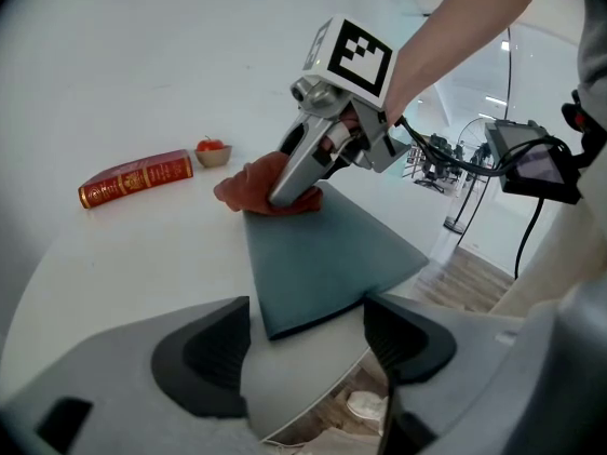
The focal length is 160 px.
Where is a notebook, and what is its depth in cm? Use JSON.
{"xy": [323, 252], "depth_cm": 13.0}
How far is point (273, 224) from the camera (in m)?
0.177
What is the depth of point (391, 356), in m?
0.063
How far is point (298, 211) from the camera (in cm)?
19.4
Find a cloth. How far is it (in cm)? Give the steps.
Location: (250, 185)
Opposite edges: (267, 155), (267, 215)
Span in the image = 215 - 155 = 60 px
Physical span ≈ 6.7 cm
Distance from the camera = focal length * physical span / span in the image = 160 * 6.7 / 60 = 17.9 cm
